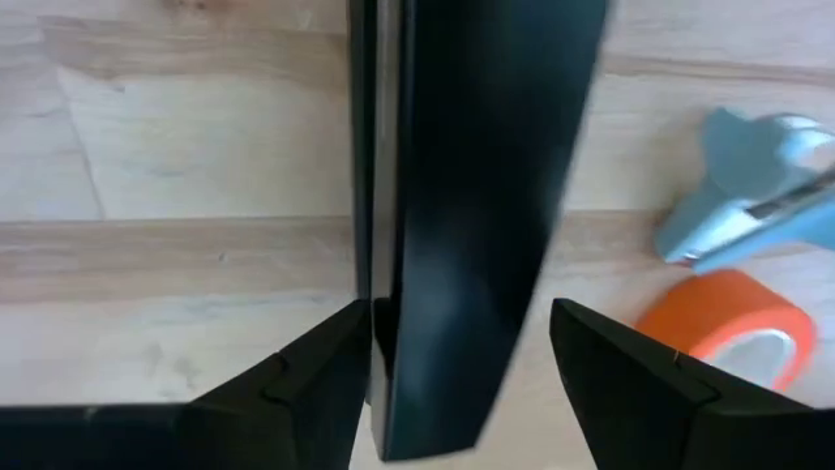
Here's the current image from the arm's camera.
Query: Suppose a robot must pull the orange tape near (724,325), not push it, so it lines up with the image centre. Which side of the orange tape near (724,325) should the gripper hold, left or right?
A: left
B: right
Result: A
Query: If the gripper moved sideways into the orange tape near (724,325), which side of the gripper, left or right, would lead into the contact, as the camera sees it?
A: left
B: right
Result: B
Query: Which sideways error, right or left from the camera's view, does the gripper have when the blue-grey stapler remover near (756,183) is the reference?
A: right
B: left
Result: B
